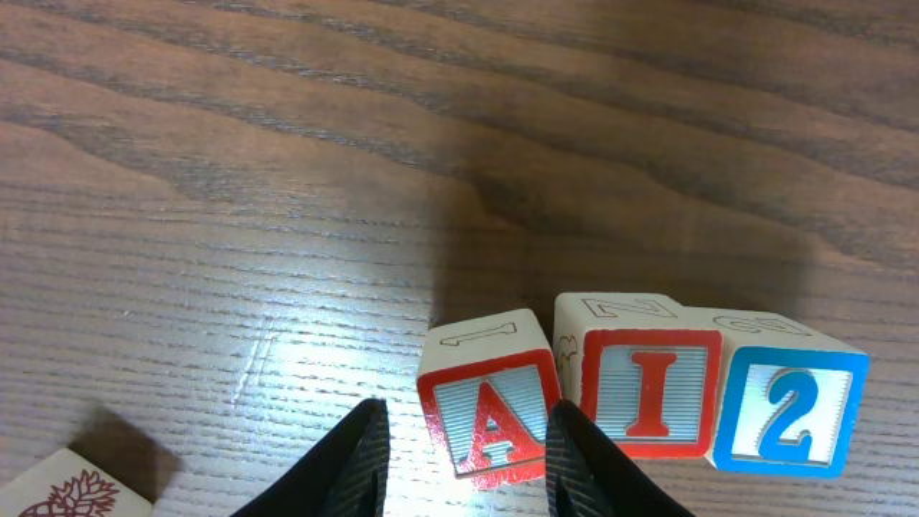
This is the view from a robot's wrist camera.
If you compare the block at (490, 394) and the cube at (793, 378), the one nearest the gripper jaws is the block.
